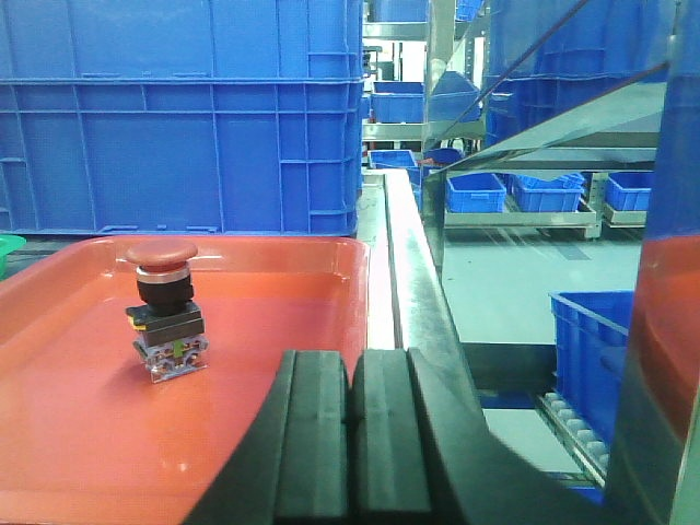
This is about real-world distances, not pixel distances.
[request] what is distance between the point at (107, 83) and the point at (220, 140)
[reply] approx. 0.119 metres
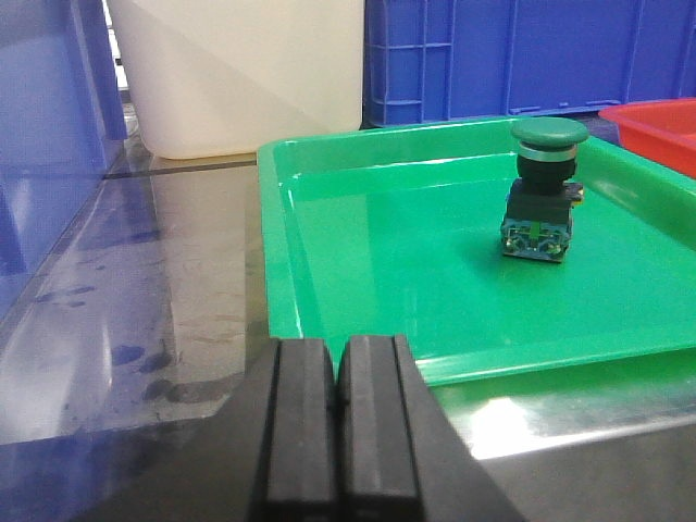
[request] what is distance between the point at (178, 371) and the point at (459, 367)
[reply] approx. 0.124 metres
